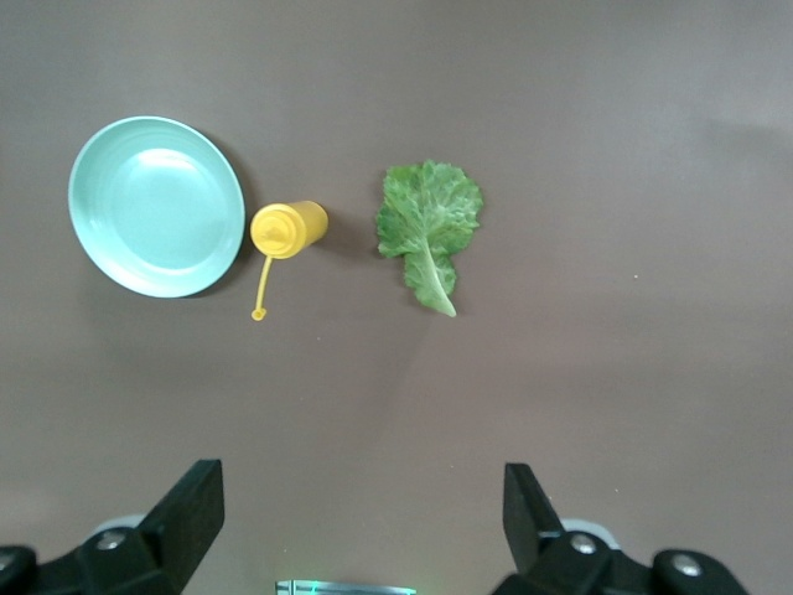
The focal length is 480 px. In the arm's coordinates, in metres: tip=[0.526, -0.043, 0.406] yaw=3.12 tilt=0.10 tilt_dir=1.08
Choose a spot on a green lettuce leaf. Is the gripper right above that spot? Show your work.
Green lettuce leaf: at (430, 207)
Where the gripper would land: (402, 279)
Gap right in the picture ≈ 0.031 m
Gap up in the picture ≈ 0.083 m
Picture right, in the arm's axes = (cos(yaw), sin(yaw)) = (cos(3.12), sin(3.12)) = (-1.000, 0.022)
Picture up, in the arm's axes = (-sin(yaw), cos(yaw)) = (-0.022, -1.000)
Move = gap right · picture right + gap up · picture up = 0.031 · (-1.000, 0.022) + 0.083 · (-0.022, -1.000) = (-0.033, -0.082) m
Target = tip + move = (0.526, -0.043) + (-0.033, -0.082) = (0.493, -0.125) m
Distance to move = √((-0.033)² + (-0.082)²) = 0.088 m
Lined up (within 0.02 m)? 0.088 ≥ 0.02, so no
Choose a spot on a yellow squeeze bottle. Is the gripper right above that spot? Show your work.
Yellow squeeze bottle: at (281, 228)
Where the gripper would land: (402, 279)
Gap right in the picture ≈ -0.097 m
Gap up in the picture ≈ 0.069 m
Picture right, in the arm's axes = (cos(yaw), sin(yaw)) = (cos(3.12), sin(3.12)) = (-1.000, 0.022)
Picture up, in the arm's axes = (-sin(yaw), cos(yaw)) = (-0.022, -1.000)
Move = gap right · picture right + gap up · picture up = -0.097 · (-1.000, 0.022) + 0.069 · (-0.022, -1.000) = (0.095, -0.071) m
Target = tip + move = (0.526, -0.043) + (0.095, -0.071) = (0.621, -0.114) m
Distance to move = √(0.095² + (-0.071)²) = 0.119 m
Lined up (within 0.02 m)? 0.119 ≥ 0.02, so no
